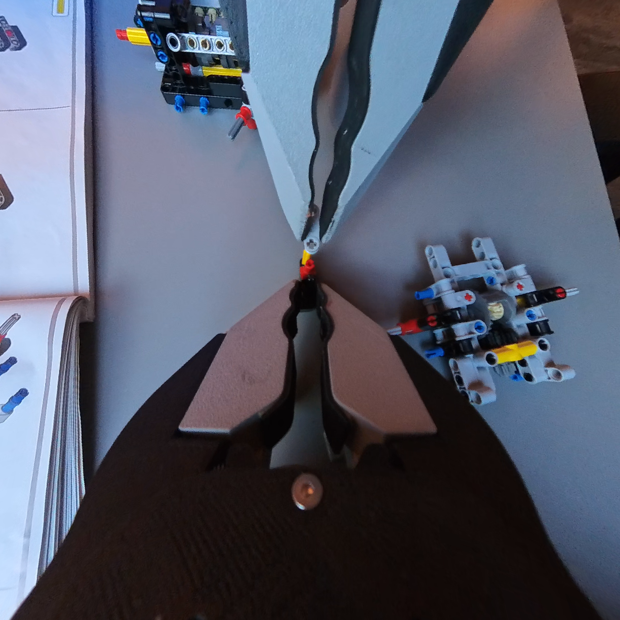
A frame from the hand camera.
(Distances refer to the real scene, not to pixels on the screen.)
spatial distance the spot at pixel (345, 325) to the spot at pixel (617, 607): 0.20 metres
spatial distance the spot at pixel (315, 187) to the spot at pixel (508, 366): 0.15 metres
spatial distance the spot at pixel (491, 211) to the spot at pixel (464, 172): 0.03 metres
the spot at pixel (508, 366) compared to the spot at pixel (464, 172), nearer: The spot at pixel (508, 366)
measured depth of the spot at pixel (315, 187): 0.17 metres
